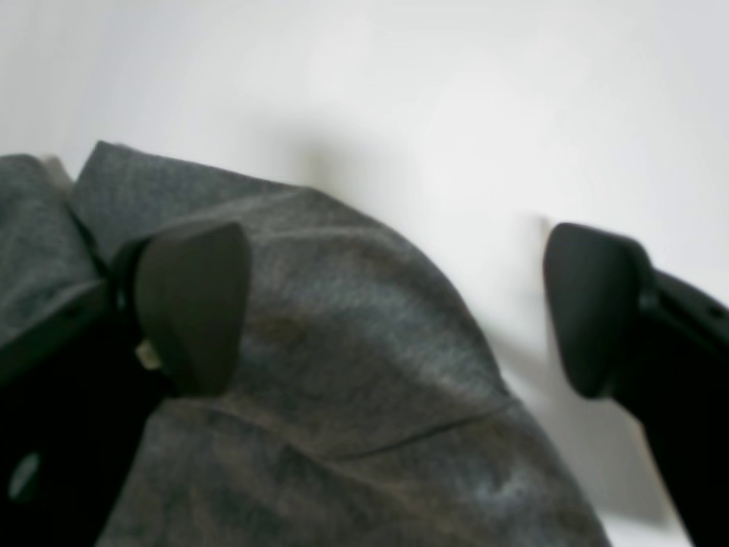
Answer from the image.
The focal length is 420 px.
Guess how far pixel (x=553, y=41) is from the lens. Give it in inches. Roughly is fine. Number only. -> 5
Depth to pixel (x=625, y=129), please. Give it in inches. Roughly is fine. Number only. -> 5
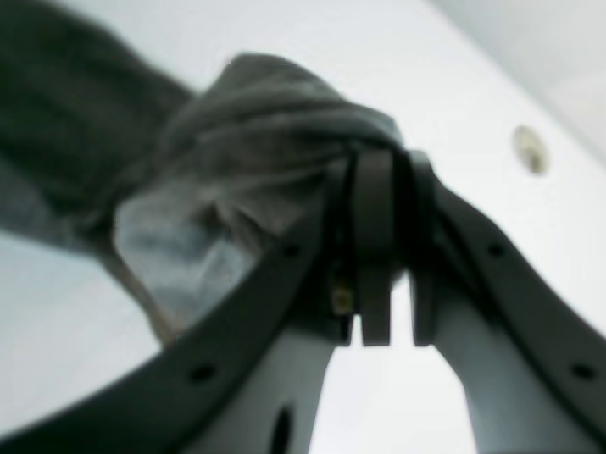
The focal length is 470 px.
Guess how far pixel (x=384, y=20) is from the lens. Give it in inches. Roughly is fine. Number only. -> 17
Depth to pixel (x=512, y=116), please. Give it in inches. Roughly is fine. Number only. -> 19
